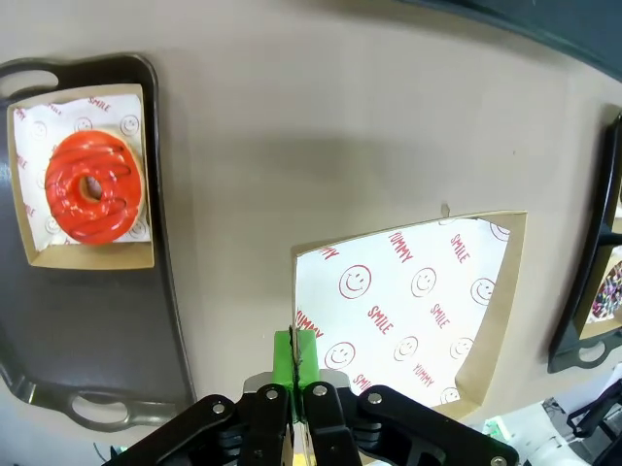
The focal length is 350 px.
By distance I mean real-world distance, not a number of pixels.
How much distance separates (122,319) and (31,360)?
0.17m

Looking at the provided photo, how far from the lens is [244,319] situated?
34.1 cm

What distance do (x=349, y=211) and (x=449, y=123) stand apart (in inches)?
4.95

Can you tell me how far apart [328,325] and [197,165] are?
18.8 centimetres

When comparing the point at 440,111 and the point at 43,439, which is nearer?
the point at 440,111

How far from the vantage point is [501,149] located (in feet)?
1.02

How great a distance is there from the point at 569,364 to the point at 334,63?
55.7 cm

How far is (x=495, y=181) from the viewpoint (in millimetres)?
322

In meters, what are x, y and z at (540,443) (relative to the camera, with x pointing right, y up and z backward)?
(0.516, -0.445, -0.553)

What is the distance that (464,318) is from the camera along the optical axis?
183mm

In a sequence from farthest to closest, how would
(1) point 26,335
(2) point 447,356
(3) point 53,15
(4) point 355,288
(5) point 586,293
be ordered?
1. (5) point 586,293
2. (1) point 26,335
3. (3) point 53,15
4. (2) point 447,356
5. (4) point 355,288

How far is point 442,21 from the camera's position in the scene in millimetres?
259

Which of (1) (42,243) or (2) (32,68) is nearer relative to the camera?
(2) (32,68)

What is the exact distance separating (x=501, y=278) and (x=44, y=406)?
53.2 centimetres

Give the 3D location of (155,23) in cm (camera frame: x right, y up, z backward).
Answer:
(-12.2, 17.8, -23.3)

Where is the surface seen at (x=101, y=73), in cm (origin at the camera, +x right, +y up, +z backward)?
(-16.2, 13.3, -22.7)

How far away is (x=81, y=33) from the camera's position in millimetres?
223

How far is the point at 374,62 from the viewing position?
0.27 meters

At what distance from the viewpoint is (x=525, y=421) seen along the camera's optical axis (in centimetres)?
61.7

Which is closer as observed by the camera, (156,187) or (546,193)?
(156,187)

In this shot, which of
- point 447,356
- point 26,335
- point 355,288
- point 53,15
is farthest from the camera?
point 26,335

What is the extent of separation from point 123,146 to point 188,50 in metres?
0.09

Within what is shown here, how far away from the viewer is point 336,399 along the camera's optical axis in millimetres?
96
